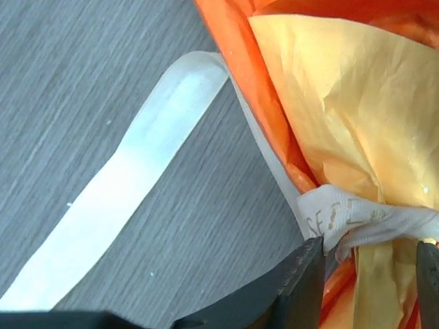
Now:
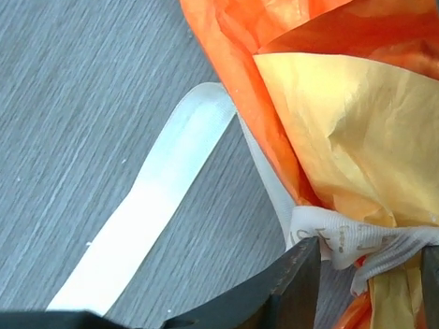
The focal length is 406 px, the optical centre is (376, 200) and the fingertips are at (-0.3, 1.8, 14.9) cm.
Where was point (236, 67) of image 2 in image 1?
[231, 29]
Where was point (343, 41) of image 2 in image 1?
[339, 9]
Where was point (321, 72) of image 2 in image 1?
[318, 33]
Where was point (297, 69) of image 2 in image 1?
[294, 30]
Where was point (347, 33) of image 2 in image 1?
[344, 0]
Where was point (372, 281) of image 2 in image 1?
[357, 249]
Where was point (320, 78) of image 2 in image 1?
[317, 40]
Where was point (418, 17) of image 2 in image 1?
out of view
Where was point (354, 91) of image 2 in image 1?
[350, 54]
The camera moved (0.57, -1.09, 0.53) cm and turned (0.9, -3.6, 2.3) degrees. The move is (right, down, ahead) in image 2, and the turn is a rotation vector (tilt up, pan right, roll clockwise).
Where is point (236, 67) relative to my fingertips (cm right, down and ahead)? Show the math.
Same point in image 1: (231, 29)
Lens distortion: small
Without the rotation = (231, 29) rotated by (-0.9, 3.6, -2.3) degrees = (254, 45)
Disparity in y = 45 − 67 = -22 px
Pixels from centre = 45 − 200 = -155 px
Depth = (focal length × move down − pixels from centre × move ahead) ÷ disparity = (406 × (-1.09) − (-155) × 0.53) ÷ (-22) = (-442.54 − (-82.15)) ÷ (-22) = -360.39 ÷ (-22) = 16.4 cm
Right of the camera = (x − centre x) × depth ÷ focal length = (236 − 376) × 16.4 ÷ 406 = -5.7 cm
Down from the camera = (y − centre y) × depth ÷ focal length = (67 − 200) × 16.4 ÷ 406 = -5.4 cm
From the fingertips = (right, down, depth) − fingertips = (-5.7, -5.4, 16.4) − (-0.3, 1.8, 14.9) = (-5.4, -7.2, 1.5) cm
Would the fingertips close on that exact spot? no
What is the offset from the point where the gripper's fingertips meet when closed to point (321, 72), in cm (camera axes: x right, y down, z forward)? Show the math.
Same point in image 1: (318, 33)
Lens distortion: small
Without the rotation = (318, 33) rotated by (-0.9, 3.6, -2.3) degrees = (338, 44)
Disparity in y = 44 − 72 = -28 px
Pixels from centre = 44 − 200 = -156 px
Depth = (focal length × move down − pixels from centre × move ahead) ÷ disparity = (406 × (-1.09) − (-156) × 0.53) ÷ (-28) = (-442.54 − (-82.68)) ÷ (-28) = -359.86 ÷ (-28) = 12.9 cm
Right of the camera = (x − centre x) × depth ÷ focal length = (321 − 376) × 12.9 ÷ 406 = -1.7 cm
Down from the camera = (y − centre y) × depth ÷ focal length = (72 − 200) × 12.9 ÷ 406 = -4.1 cm
From the fingertips = (right, down, depth) − fingertips = (-1.7, -4.1, 12.9) − (-0.3, 1.8, 14.9) = (-1.4, -5.9, -2.0) cm
Would the fingertips close on that exact spot? no
